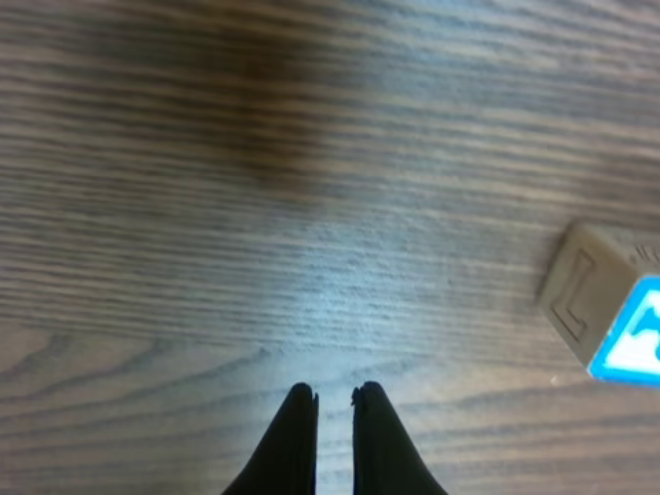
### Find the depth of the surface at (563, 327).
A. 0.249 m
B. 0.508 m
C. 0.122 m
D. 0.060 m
C.

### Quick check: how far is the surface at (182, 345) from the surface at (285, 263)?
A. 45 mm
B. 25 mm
A.

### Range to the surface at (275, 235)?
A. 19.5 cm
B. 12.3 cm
B.

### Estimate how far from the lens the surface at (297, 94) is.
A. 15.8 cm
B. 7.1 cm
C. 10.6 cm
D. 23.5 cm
C.

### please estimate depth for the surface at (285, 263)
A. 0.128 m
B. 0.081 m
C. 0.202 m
A.

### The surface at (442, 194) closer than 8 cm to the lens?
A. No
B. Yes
A.

